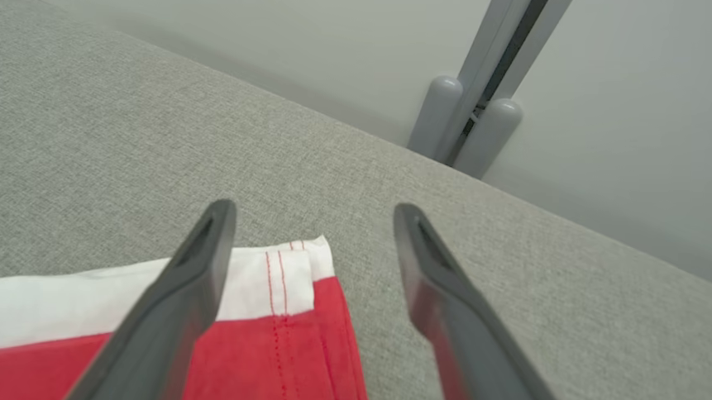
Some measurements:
camera proximity the surface at x=431, y=309 vs the metal post at x=494, y=64: The surface at x=431, y=309
range to the surface at x=198, y=104: 236 mm
which farther the surface at x=508, y=391 vs the surface at x=284, y=152: The surface at x=284, y=152
greater camera distance (the surface at x=618, y=88, the surface at x=170, y=70): The surface at x=618, y=88
sensor-to-surface at x=607, y=2 distance: 359 mm
dist the surface at x=508, y=391 to the metal post at x=494, y=64: 432 mm
